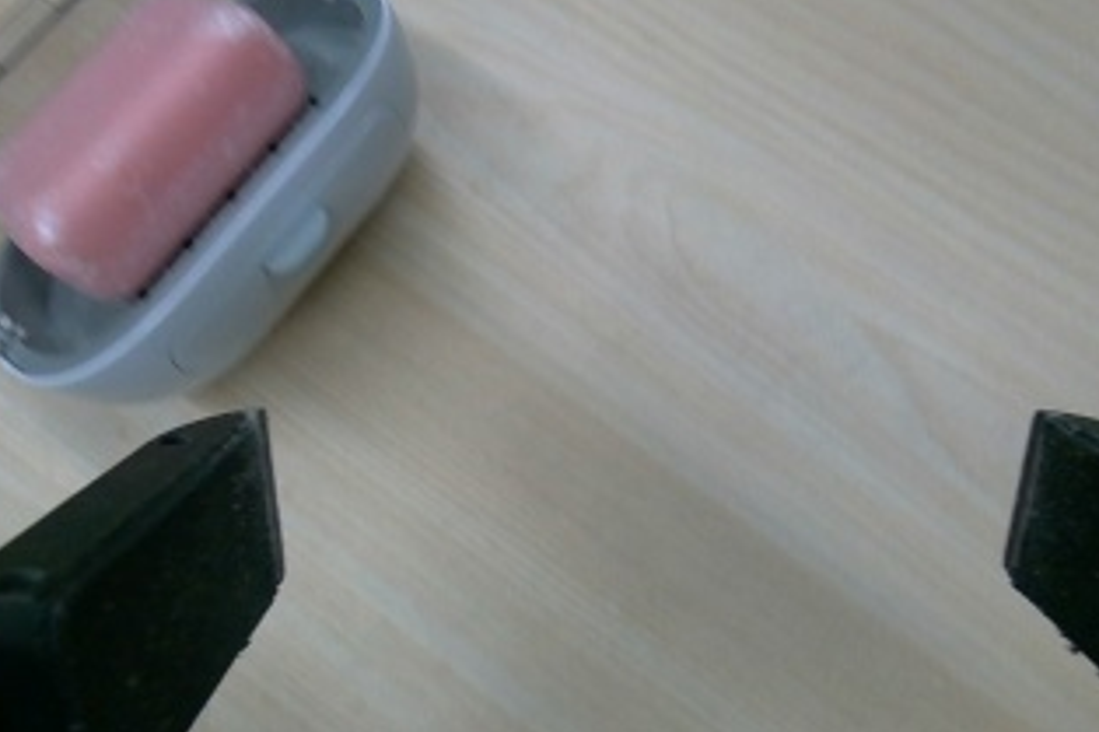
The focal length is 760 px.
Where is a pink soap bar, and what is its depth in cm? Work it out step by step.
Position in the image: (110, 173)
Endpoints: (33, 256), (260, 23)
Size in the image = sqrt((260 - 33)^2 + (256 - 23)^2) = 325 px
Actual size ≈ 7.4 cm
Depth = focal length * actual size / size in the image = 760 * 7.4 / 325 = 17.3 cm
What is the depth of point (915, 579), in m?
0.213
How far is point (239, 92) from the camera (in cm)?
17.9
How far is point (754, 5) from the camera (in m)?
0.246
